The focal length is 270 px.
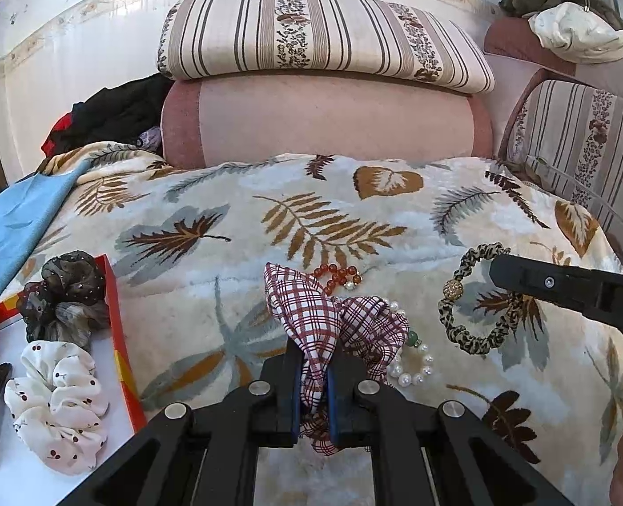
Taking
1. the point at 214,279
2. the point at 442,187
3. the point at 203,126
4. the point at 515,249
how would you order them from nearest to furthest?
the point at 214,279, the point at 515,249, the point at 442,187, the point at 203,126

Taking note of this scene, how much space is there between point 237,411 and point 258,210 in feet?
0.928

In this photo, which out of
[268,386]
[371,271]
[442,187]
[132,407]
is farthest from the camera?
[442,187]

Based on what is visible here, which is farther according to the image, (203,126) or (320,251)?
(203,126)

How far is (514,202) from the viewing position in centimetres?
39.8

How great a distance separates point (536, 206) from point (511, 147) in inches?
10.35

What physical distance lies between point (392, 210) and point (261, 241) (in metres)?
0.171

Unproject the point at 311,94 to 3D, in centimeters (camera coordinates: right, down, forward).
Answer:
(-0.1, -31.1, 47.3)

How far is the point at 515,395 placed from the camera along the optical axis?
0.468 ft

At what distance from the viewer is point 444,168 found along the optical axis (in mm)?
507

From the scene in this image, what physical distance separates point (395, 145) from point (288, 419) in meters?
0.576

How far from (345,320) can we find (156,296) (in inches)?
6.92

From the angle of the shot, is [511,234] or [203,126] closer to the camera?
[511,234]

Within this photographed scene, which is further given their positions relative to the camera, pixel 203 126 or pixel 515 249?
pixel 203 126

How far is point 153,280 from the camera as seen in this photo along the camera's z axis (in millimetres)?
223

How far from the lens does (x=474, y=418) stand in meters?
0.056

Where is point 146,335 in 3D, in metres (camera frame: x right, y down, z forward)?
(-0.129, 0.063, 0.178)

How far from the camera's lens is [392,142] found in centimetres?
53.3

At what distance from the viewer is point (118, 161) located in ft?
1.455

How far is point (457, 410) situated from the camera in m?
0.060

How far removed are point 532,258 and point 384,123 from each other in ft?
1.286

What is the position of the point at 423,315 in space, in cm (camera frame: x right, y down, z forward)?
(9.4, 5.2, 21.1)

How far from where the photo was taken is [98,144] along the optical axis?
0.427 m
